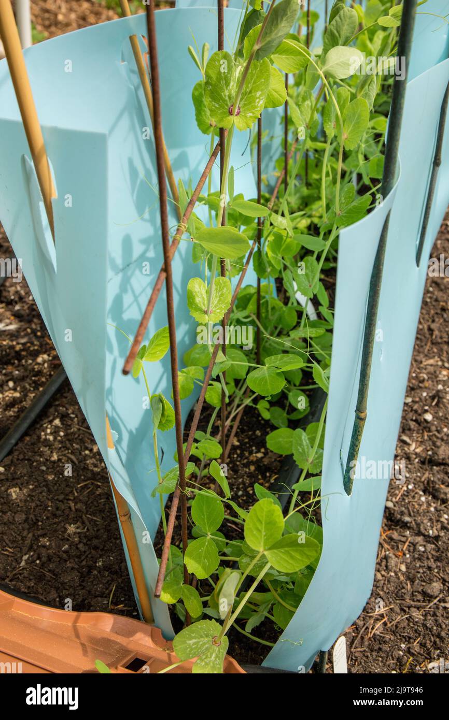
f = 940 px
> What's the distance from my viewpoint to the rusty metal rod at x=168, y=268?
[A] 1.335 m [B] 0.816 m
B
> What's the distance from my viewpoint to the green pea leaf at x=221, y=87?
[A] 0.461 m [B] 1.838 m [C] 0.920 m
C
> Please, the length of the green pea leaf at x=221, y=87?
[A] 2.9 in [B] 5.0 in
A
